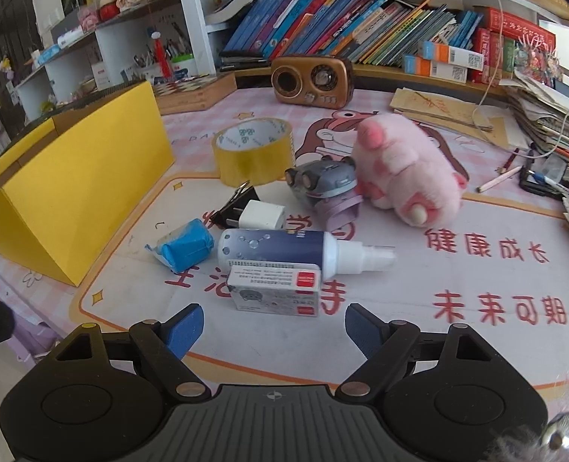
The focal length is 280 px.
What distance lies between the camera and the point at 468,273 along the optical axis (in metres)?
0.179

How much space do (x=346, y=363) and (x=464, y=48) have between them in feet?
2.235

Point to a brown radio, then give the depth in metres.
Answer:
[311,80], 0.407 metres

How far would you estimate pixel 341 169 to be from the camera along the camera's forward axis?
0.656 ft

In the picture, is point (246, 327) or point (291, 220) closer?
point (246, 327)

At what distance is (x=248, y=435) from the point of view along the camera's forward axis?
41 mm

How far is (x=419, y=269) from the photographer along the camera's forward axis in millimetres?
188

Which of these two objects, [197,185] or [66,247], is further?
[197,185]

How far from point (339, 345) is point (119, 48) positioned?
105.5 centimetres

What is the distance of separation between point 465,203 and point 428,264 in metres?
0.098

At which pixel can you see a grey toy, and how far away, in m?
(324, 182), 0.195 m

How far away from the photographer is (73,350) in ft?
0.205

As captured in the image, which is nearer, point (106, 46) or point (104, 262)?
point (104, 262)

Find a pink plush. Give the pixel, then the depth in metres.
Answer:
[407, 172], 0.191 metres

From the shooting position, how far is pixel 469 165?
0.933 ft

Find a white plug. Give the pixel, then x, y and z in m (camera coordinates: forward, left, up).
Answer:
[262, 217], at (0.204, 0.016, 0.010)

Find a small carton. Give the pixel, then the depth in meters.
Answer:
(275, 292), 0.159 meters

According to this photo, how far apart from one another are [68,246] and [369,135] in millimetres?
264

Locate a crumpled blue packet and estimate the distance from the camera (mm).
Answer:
(185, 247), 200 mm

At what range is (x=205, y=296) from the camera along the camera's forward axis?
7.51 inches

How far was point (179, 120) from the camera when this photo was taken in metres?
0.472

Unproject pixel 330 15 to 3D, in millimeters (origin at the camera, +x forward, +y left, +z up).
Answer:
(489, -109, 488)

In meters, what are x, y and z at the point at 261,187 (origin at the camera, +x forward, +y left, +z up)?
(0.279, 0.023, 0.044)
